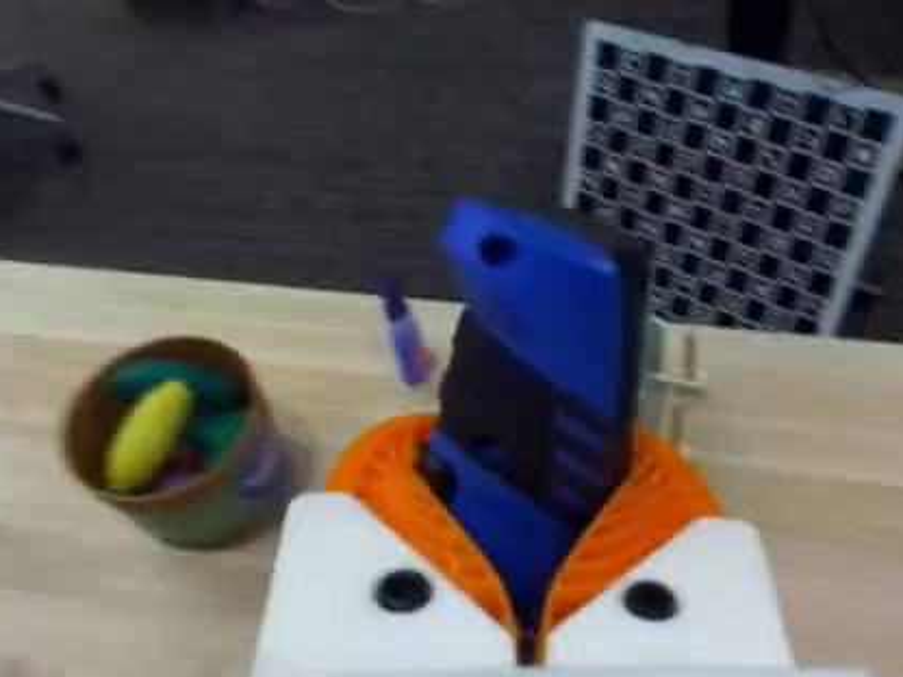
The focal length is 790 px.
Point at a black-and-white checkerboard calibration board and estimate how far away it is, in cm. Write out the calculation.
Location: (741, 168)
Opposite edges: (567, 154), (877, 230)
Span in the image = sqrt((877 - 567)^2 + (230 - 154)^2) = 319 px
Actual span ≈ 65.9 cm
Depth = focal length * actual span / span in the image = 790 * 65.9 / 319 = 163.2 cm
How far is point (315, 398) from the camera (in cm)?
67.2
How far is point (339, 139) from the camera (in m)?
2.417
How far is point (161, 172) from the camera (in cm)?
238.2
